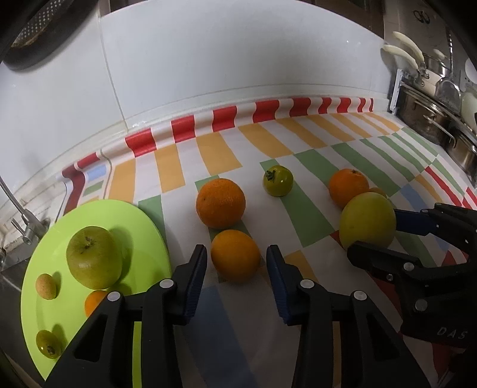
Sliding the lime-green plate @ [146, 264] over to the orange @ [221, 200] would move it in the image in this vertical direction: up.
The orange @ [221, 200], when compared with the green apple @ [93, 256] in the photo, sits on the right.
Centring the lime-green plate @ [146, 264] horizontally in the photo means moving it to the right.
